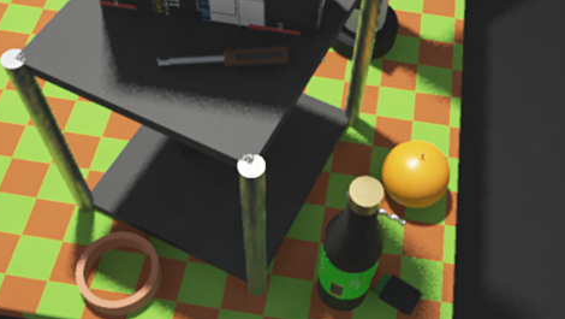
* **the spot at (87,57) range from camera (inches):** 23.5
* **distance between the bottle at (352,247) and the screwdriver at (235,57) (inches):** 8.2
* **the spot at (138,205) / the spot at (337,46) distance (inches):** 14.1
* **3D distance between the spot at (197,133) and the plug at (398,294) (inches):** 13.3
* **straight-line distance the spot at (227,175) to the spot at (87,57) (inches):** 11.2
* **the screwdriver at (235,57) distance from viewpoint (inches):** 22.8
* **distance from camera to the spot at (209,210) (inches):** 32.0
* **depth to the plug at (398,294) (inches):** 29.9
